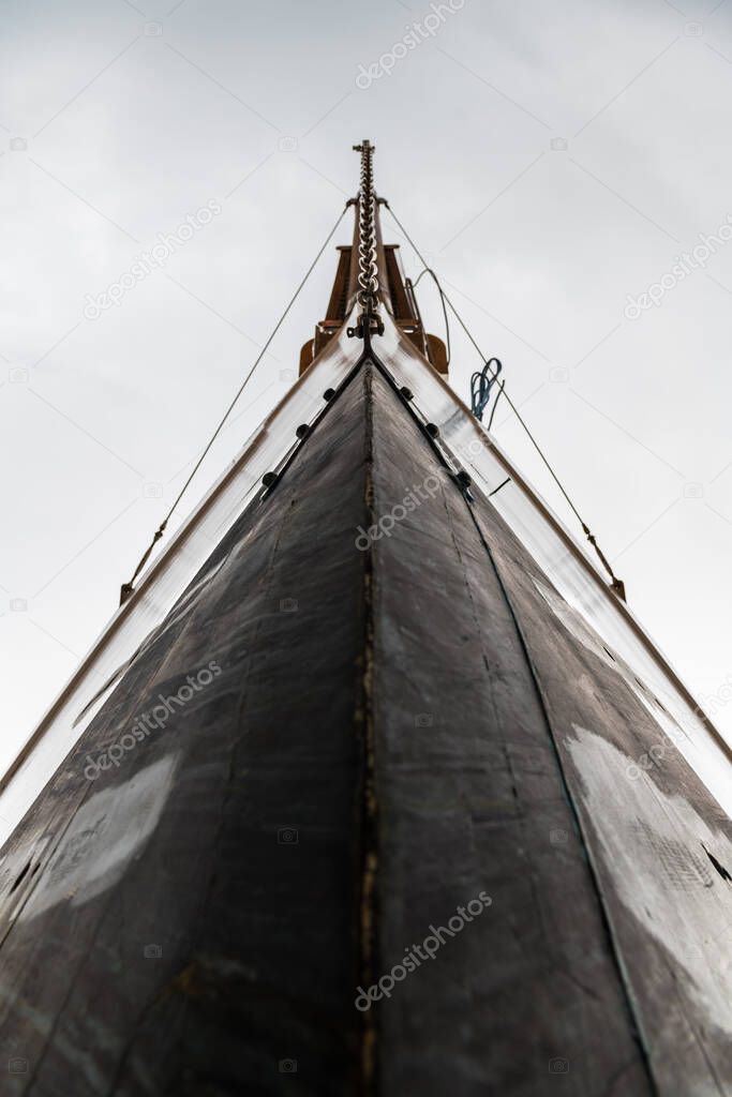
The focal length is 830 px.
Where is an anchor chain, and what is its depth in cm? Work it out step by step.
Location: (368, 248)
Edges: (366, 140), (370, 333)
Apparent size = √((370 - 366)² + (333 - 140)²) = 193 px
True size ≈ 64.3 cm
Distance = focal length · true size / apparent size = 830 · 64.3 / 193 = 276.5 cm
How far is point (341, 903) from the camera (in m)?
1.10
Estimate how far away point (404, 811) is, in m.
1.17
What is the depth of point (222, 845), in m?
1.22
